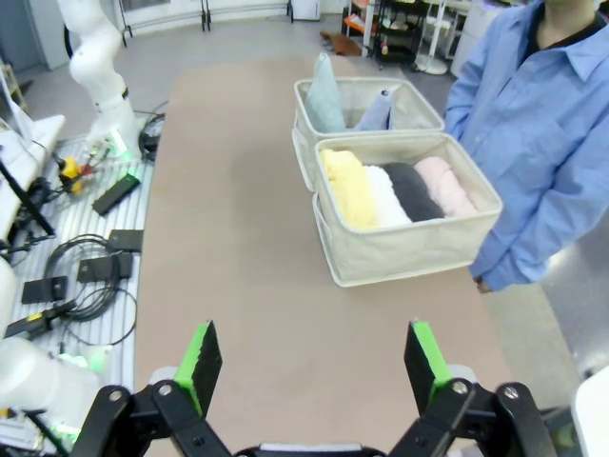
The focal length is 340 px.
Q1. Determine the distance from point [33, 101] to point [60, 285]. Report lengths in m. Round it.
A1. 3.48 m

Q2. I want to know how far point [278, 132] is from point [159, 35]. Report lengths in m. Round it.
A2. 3.89 m

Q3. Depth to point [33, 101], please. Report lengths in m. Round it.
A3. 2.69 m

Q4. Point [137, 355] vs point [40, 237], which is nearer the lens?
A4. point [137, 355]

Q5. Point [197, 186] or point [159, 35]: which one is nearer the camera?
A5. point [197, 186]

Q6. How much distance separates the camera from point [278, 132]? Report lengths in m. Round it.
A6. 0.82 m

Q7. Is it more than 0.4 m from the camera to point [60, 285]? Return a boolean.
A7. true

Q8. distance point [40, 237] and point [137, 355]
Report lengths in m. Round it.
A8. 0.50 m

